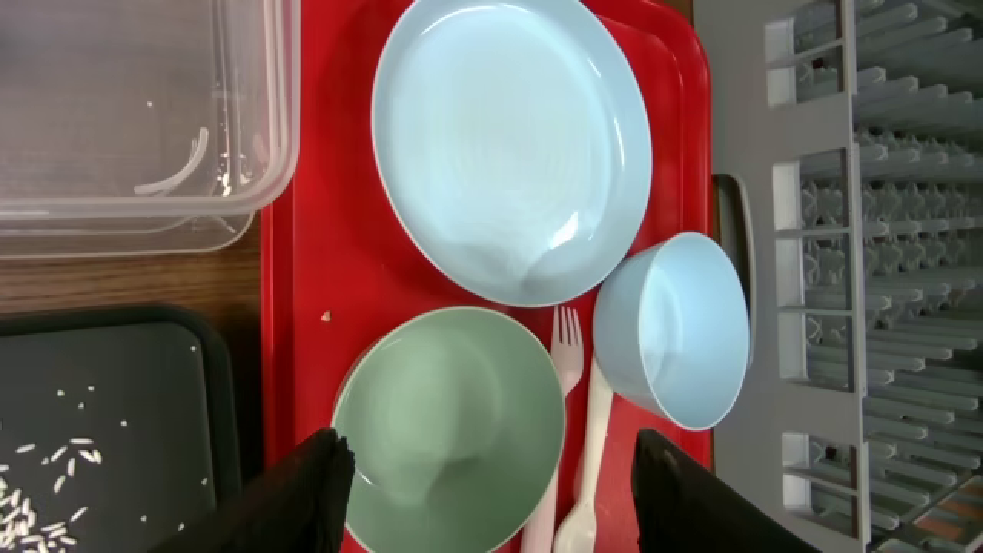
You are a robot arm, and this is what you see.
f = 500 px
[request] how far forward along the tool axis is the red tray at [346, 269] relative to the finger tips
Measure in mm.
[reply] Approximately 151 millimetres.
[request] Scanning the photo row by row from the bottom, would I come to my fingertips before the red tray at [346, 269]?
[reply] Yes.
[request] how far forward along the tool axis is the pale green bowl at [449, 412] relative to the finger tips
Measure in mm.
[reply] Approximately 141 millimetres.
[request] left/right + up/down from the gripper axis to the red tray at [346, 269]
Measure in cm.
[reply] The sideways and vertical offset from the gripper's axis to the red tray at [346, 269] is 7.1 centimetres left and 3.2 centimetres down.
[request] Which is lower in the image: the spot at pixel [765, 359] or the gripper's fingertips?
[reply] The gripper's fingertips are lower in the image.
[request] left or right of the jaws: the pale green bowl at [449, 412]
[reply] Left, that's it.
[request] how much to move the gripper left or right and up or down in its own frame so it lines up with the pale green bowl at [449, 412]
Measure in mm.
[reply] The gripper should go 23 millimetres left and 113 millimetres down.
